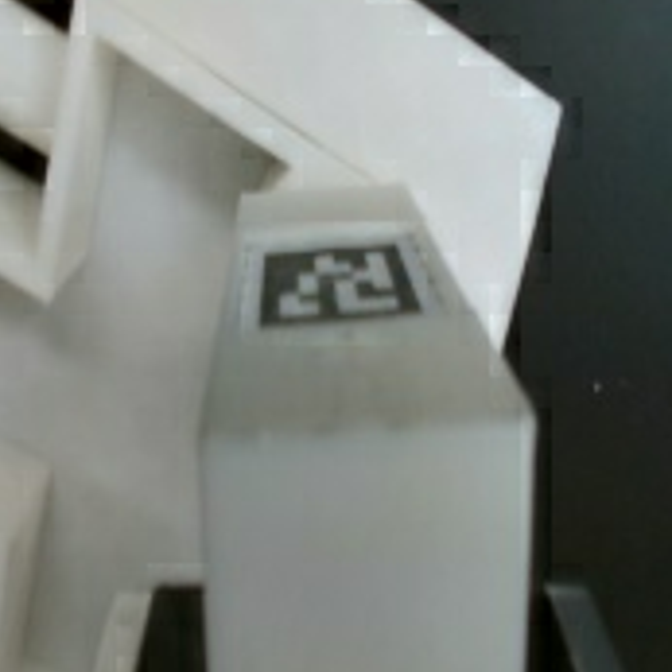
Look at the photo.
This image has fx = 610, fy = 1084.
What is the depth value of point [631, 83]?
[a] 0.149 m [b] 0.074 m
[a]
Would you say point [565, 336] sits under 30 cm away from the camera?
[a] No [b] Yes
[b]
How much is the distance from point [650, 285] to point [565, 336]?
0.022 m
